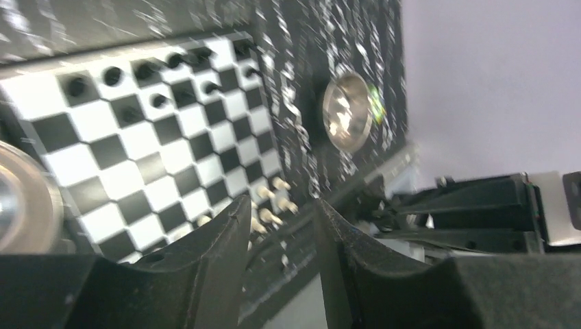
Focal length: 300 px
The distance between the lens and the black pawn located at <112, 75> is 28 cm.
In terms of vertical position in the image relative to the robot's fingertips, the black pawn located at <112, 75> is further up.
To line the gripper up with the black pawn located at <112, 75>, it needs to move 16 cm left.
